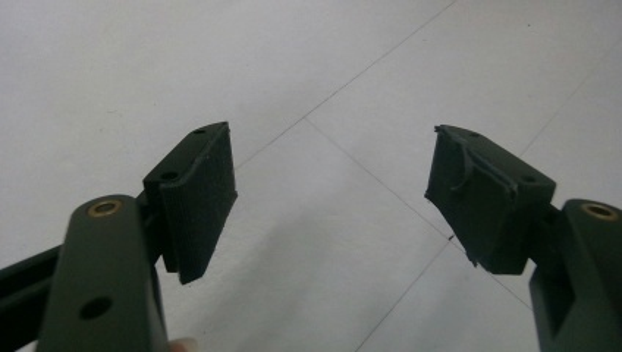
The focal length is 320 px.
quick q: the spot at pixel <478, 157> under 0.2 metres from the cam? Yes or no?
yes
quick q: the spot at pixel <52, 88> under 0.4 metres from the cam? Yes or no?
yes
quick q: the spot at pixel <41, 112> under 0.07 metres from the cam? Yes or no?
no
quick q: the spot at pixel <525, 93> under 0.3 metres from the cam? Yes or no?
yes
